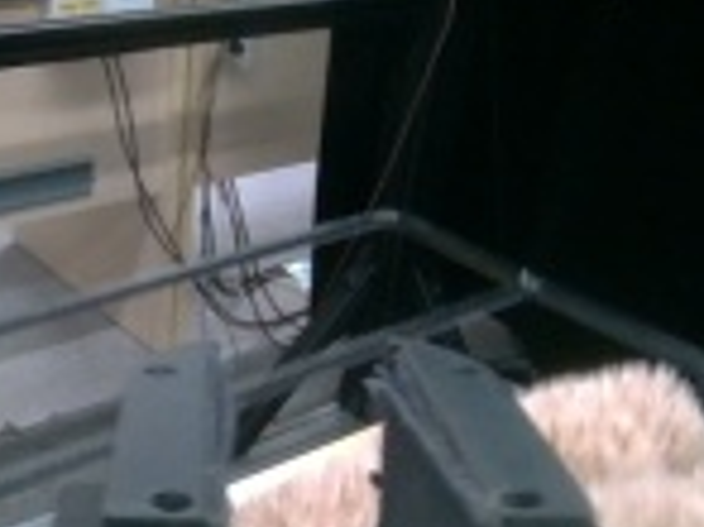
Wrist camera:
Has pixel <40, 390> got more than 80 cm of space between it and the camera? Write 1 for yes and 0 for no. 1
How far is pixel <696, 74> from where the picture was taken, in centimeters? 141.6 cm
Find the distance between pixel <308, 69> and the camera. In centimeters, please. 182.5 cm
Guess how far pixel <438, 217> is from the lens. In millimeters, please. 1614 mm
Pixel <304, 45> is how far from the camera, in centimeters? 179.4 cm
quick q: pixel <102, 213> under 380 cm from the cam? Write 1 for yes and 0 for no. 1
